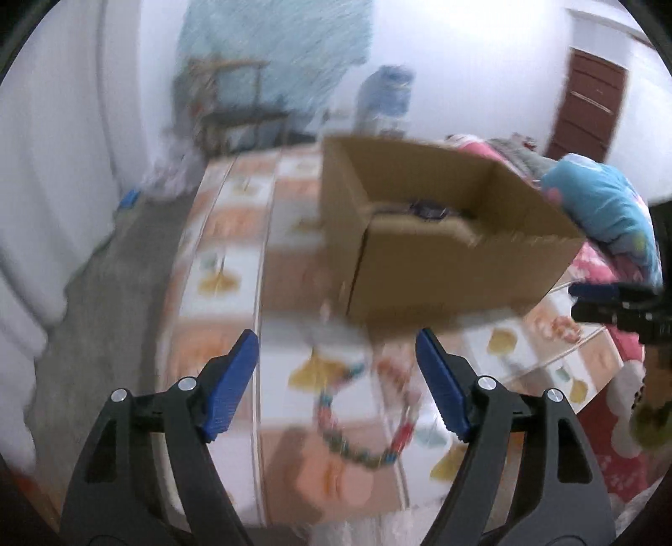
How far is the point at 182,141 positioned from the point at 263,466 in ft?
5.766

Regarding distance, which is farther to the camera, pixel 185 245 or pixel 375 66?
pixel 375 66

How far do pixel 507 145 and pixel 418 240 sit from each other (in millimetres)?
811

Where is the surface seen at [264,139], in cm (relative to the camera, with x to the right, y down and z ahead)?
(-50.1, -87.6, 155.6)

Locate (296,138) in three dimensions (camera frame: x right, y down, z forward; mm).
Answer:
(-260, -811, 1462)

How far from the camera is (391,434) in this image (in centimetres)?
15.8

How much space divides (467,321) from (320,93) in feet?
6.130

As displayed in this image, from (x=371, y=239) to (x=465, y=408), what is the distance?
11.0 cm

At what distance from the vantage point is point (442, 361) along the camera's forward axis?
0.279 ft

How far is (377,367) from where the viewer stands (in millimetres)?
200

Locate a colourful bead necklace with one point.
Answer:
(361, 424)

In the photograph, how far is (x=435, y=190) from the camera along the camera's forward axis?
38.2 cm

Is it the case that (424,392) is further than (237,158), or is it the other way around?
(237,158)

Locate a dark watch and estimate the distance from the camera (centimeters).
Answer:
[426, 209], 36.2 centimeters

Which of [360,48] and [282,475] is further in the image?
[360,48]

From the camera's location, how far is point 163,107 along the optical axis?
1127mm

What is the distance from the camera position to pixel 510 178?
12.82 inches

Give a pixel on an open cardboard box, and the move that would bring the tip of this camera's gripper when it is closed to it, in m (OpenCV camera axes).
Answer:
[454,273], offset (0.092, -0.030, 0.059)

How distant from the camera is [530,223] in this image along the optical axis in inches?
11.69

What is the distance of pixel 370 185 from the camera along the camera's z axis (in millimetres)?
362
